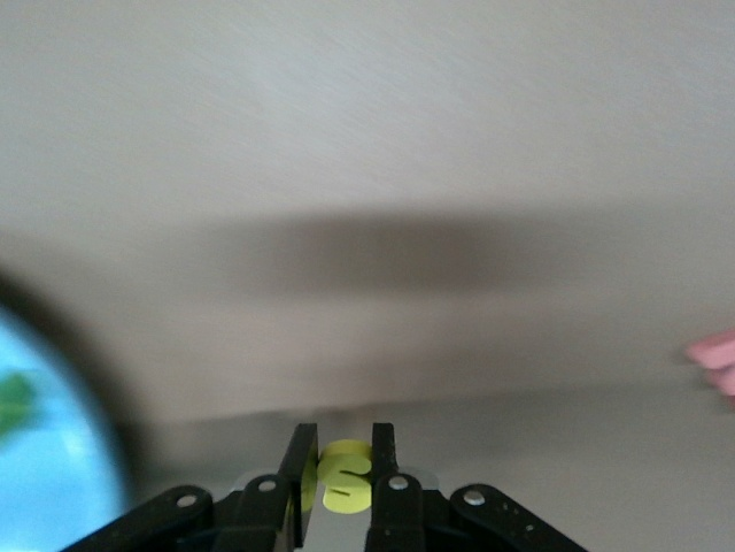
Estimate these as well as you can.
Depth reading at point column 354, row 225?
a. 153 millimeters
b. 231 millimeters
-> a
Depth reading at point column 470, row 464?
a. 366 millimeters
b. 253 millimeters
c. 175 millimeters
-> c
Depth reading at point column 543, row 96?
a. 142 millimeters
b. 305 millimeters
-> a
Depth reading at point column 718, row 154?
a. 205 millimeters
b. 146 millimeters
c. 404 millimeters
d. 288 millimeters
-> b
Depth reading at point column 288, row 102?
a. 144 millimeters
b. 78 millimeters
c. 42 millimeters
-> a
